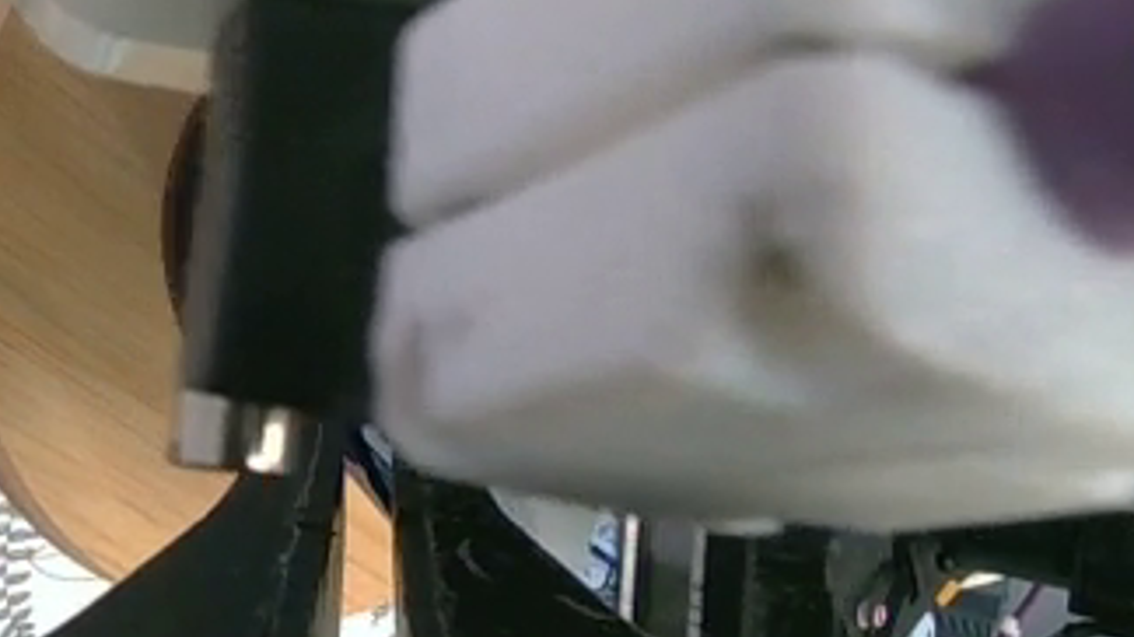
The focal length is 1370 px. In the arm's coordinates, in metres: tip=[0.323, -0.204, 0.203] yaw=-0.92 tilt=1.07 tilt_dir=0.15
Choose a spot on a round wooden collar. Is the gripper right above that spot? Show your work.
Round wooden collar: at (43, 155)
Spot straight below the gripper: (132, 396)
Offset right in the image ≈ -0.014 m
Offset up in the image ≈ 0.032 m
Image right, in the arm's axes = (cos(yaw), sin(yaw)) = (cos(-0.92), sin(-0.92)) = (0.606, -0.796)
Image up, in the arm's axes = (-sin(yaw), cos(yaw)) = (0.796, 0.606)
Move = offset right × image right + offset up × image up = -0.014 × (0.606, -0.796) + 0.032 × (0.796, 0.606) = (0.017, 0.031) m
New position = tip + move = (0.323, -0.204) + (0.017, 0.031) = (0.340, -0.173) m
Distance to move = √(0.017² + 0.031²) = 0.035 m
Lined up (within 0.02 m)? 0.035 ≥ 0.02, so no
